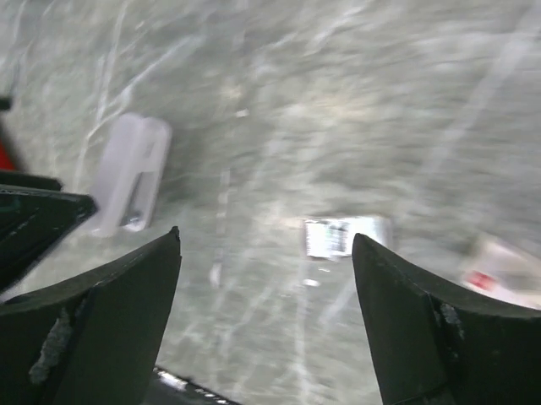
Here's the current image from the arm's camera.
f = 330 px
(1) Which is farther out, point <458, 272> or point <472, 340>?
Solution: point <458, 272>
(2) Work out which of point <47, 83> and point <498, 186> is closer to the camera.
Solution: point <498, 186>
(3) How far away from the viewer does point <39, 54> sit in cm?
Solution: 34.3 cm
